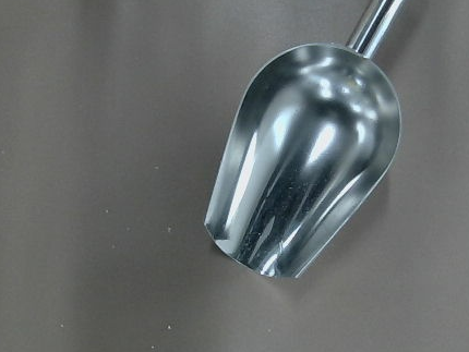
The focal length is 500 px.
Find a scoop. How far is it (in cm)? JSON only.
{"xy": [313, 140], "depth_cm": 31.3}
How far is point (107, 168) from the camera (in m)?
0.336
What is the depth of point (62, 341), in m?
0.326
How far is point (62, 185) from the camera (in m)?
0.336
